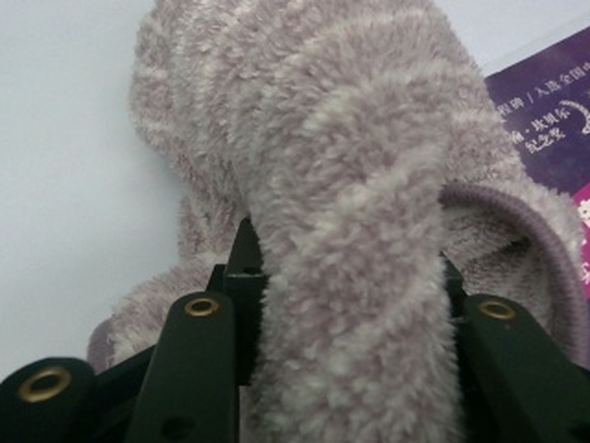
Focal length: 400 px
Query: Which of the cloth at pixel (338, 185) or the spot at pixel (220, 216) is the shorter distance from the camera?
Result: the cloth at pixel (338, 185)
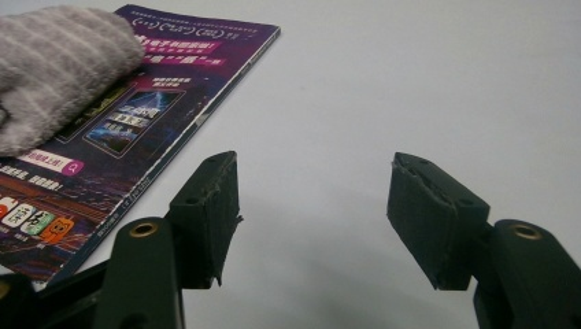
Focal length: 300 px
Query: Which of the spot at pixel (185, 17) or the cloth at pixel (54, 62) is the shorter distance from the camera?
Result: the cloth at pixel (54, 62)
